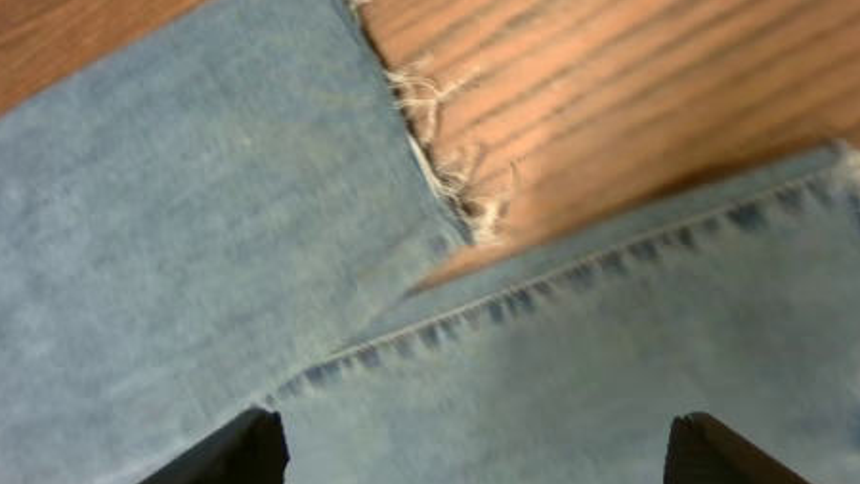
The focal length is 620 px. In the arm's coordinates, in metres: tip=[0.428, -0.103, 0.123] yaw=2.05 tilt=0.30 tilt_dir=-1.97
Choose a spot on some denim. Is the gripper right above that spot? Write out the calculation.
Denim: pixel (150, 257)
Where the gripper would land: (547, 248)
Gap right in the image ≈ -0.166 m
Gap up in the image ≈ -0.015 m
Image right, in the arm's axes = (cos(yaw), sin(yaw)) = (cos(2.05), sin(2.05)) = (-0.461, 0.887)
Image up, in the arm's axes = (-sin(yaw), cos(yaw)) = (-0.887, -0.461)
Move = gap right * image right + gap up * image up = -0.166 * (-0.461, 0.887) + (-0.015) * (-0.887, -0.461) = (0.090, -0.140) m
New position = tip + move = (0.428, -0.103) + (0.090, -0.140) = (0.518, -0.243) m
Length of the move = sqrt(0.090^2 + (-0.140)^2) = 0.166 m
Lined up (within 0.02 m)? 0.166 >= 0.02, so no
